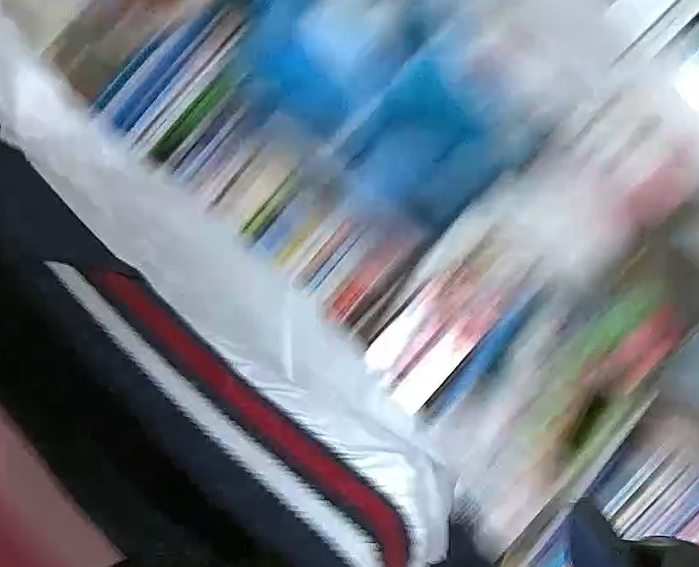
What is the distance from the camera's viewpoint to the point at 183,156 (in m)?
0.613

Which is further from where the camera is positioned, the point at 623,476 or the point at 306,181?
the point at 306,181

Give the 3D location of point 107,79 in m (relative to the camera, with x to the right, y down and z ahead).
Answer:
(-0.256, -0.212, 0.614)

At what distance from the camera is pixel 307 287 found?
0.583 metres

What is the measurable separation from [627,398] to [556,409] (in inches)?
2.63

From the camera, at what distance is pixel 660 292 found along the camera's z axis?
64.3 cm

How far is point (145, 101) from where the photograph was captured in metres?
0.606

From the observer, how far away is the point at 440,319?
57.6cm

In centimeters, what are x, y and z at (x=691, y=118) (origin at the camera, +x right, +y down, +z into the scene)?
(37.3, -19.7, 63.9)

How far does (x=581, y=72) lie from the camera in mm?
669

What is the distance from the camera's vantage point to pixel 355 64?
1.982 ft

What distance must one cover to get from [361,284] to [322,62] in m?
0.218

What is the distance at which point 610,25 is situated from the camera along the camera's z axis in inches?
26.17

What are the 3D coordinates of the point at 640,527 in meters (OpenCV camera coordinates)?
(0.239, 0.203, 0.473)

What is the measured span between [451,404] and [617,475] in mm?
160

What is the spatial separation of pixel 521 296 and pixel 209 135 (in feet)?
1.104

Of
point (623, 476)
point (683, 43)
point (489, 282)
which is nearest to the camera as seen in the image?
point (623, 476)

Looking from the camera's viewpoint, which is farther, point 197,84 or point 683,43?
point 683,43

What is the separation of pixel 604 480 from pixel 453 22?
46.4 centimetres

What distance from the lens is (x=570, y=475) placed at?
52.5cm

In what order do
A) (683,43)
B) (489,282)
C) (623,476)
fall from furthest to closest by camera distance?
(683,43) > (489,282) > (623,476)

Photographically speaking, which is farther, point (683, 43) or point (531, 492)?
point (683, 43)

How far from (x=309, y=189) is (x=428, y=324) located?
0.166 m
